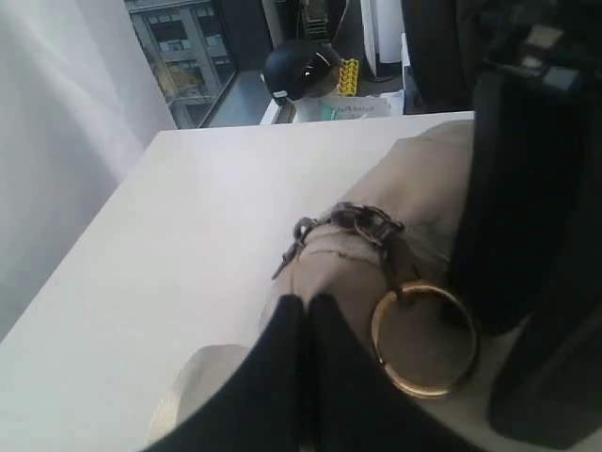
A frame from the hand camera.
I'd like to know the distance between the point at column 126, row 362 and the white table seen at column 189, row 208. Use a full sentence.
Between the point at column 126, row 362 and the white table seen at column 189, row 208, the distance is 17.9 cm.

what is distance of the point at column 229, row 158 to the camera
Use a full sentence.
From the lens, the point at column 229, row 158 is about 55.8 cm away.

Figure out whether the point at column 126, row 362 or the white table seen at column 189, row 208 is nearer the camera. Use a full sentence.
Comparing the white table seen at column 189, row 208 and the point at column 126, row 362, the smaller distance from the camera belongs to the point at column 126, row 362.

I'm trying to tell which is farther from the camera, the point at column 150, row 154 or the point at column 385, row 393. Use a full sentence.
As for the point at column 150, row 154 and the point at column 385, row 393, the farther away is the point at column 150, row 154.

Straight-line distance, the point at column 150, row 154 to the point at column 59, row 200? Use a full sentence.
The point at column 150, row 154 and the point at column 59, row 200 are 12.5 cm apart.

